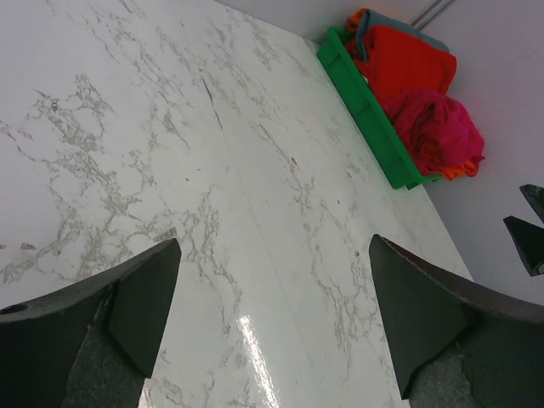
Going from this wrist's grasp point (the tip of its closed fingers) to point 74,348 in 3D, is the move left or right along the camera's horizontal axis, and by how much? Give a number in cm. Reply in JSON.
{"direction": "left", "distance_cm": 4.3}

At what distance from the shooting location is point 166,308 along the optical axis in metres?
0.13

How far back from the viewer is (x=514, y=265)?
700 mm

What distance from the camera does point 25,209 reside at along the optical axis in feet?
0.82

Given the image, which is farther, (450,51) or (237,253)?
(450,51)

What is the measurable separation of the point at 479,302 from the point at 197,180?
0.32 metres

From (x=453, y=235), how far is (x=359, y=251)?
16.25 inches

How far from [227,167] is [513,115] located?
63.7 centimetres

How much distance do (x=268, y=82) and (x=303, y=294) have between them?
1.134 ft

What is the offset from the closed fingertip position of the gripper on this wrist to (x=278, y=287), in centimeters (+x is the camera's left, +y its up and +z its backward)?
(-0.3, -7.2, -21.6)

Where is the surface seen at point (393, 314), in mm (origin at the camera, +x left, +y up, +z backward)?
(-43, -40, -122)

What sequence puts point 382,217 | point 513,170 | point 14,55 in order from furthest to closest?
point 513,170, point 382,217, point 14,55

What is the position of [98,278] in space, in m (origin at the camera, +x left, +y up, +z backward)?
(0.053, -0.022, -0.099)

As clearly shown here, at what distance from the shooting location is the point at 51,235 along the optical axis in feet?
0.83

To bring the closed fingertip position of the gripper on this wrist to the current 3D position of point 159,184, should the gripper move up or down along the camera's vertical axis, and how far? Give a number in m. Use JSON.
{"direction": "up", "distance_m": 0.039}

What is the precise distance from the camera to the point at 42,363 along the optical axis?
63 millimetres

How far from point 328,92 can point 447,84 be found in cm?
26.5

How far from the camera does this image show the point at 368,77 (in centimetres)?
63.9

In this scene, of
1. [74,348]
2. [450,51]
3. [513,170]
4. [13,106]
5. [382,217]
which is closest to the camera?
[74,348]

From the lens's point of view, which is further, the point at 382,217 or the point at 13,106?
the point at 382,217

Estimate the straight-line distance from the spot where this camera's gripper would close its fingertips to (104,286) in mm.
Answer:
74

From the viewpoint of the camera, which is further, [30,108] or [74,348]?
[30,108]

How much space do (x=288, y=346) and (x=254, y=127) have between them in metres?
0.29

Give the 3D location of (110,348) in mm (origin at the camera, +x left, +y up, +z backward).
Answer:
(45, -39, -89)

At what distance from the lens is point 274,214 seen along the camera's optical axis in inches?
16.31

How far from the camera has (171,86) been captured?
1.323 feet

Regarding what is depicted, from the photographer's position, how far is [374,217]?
22.00 inches
